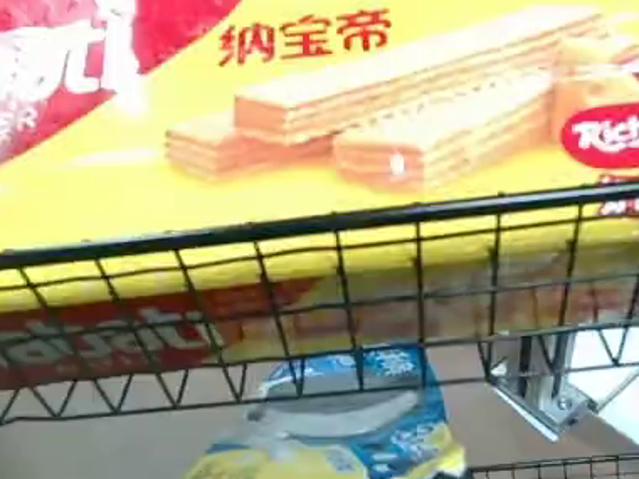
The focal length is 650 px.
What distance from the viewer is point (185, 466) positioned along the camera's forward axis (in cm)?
53.5

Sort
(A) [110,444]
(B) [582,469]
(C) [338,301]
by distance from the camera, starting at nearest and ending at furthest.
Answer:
(C) [338,301], (B) [582,469], (A) [110,444]

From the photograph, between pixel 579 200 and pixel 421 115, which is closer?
pixel 579 200

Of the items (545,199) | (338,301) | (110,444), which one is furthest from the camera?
(110,444)

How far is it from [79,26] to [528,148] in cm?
9.8

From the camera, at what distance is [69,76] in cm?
14.0

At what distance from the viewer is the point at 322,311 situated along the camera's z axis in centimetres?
11.9

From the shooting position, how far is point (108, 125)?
132 mm

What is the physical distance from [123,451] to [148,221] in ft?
1.627

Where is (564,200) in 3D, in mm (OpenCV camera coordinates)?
(37, -6, 95)

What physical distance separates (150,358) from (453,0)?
0.095 m

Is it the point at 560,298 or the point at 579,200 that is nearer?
the point at 579,200

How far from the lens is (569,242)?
106 mm

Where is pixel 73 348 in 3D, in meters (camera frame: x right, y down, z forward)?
(-0.048, 0.022, 0.129)

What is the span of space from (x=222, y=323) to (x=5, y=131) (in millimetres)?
58

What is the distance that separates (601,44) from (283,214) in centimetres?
6.9

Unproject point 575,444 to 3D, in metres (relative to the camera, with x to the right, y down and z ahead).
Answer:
(0.205, 0.164, 0.494)

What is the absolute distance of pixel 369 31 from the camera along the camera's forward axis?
0.134 metres

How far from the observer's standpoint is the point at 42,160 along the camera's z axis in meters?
0.129

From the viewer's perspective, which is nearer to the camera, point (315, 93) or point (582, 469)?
point (315, 93)

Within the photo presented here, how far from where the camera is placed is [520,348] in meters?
0.494

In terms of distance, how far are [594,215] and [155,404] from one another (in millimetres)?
548

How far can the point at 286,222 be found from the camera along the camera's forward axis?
0.100m
